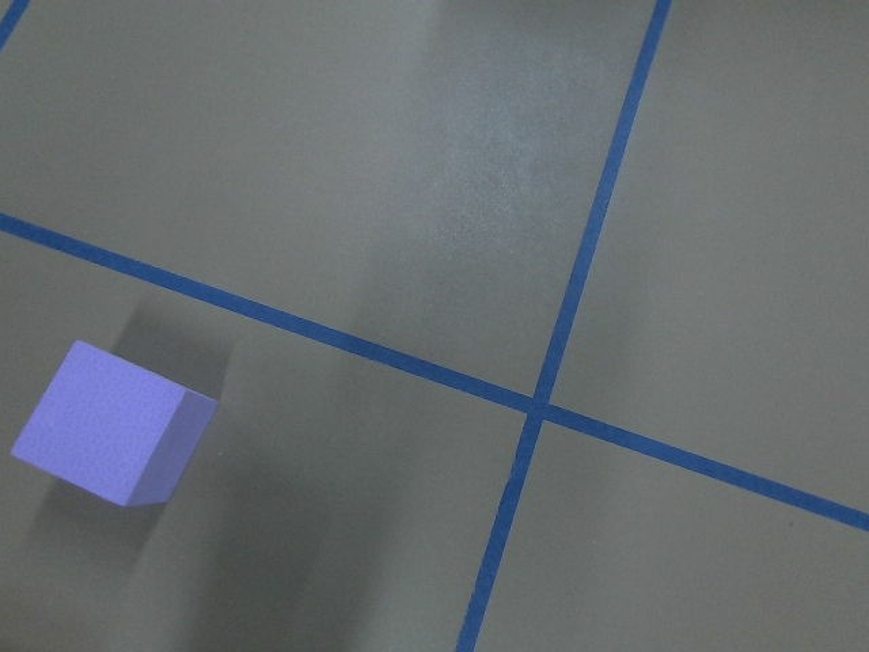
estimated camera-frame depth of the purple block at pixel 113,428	30.1 cm
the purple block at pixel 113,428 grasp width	8.0 cm
